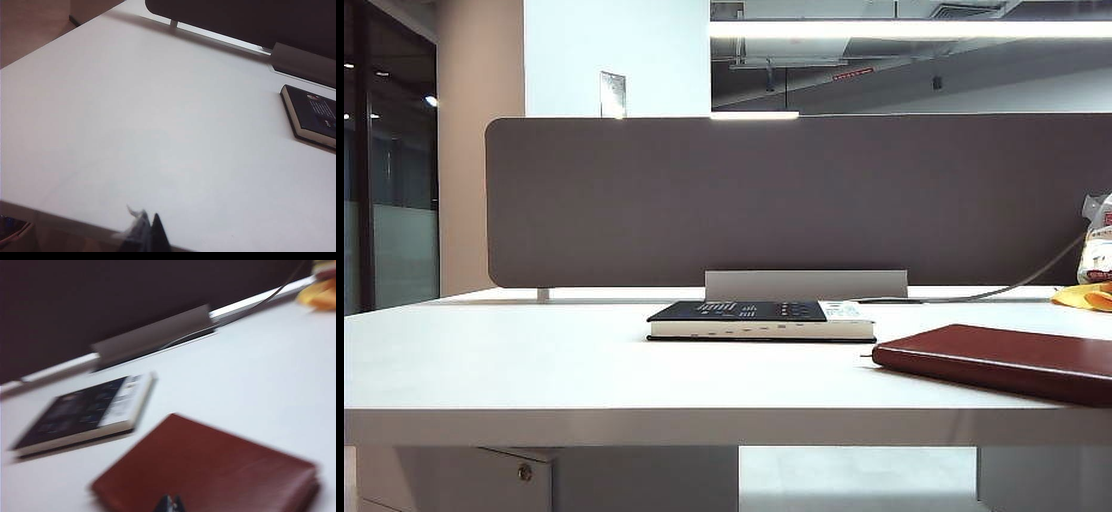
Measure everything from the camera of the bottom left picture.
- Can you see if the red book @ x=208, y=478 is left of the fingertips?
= no
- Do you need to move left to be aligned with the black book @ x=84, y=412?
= yes
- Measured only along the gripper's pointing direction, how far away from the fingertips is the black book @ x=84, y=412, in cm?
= 34.0
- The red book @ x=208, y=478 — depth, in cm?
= 26.8
